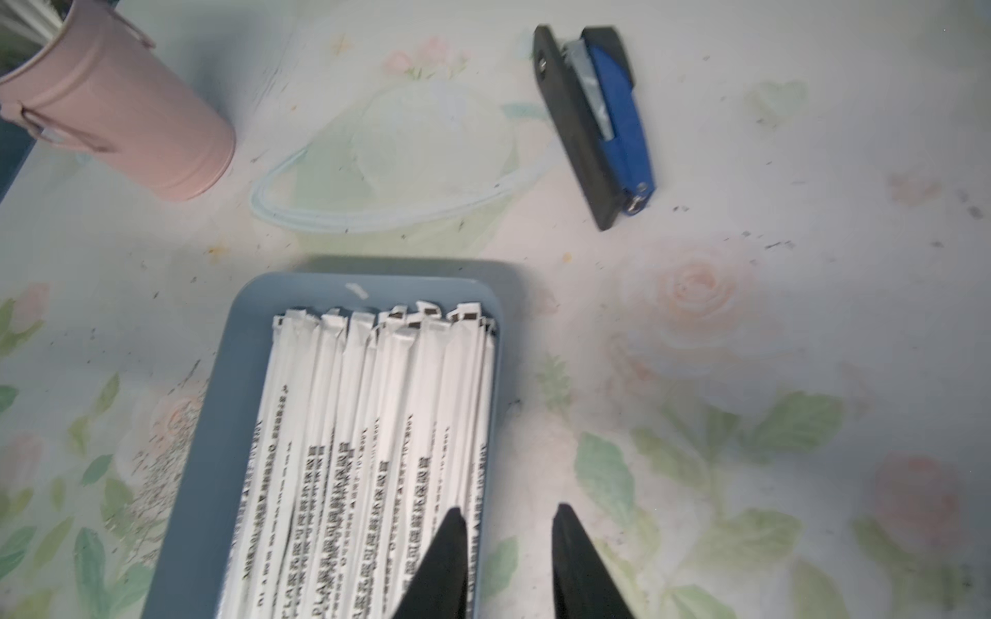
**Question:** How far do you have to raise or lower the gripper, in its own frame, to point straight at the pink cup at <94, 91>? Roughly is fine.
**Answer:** Up: 11 centimetres.

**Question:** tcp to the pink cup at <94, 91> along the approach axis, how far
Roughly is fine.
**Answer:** 21 centimetres.

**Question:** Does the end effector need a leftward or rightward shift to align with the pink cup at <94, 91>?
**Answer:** Left.

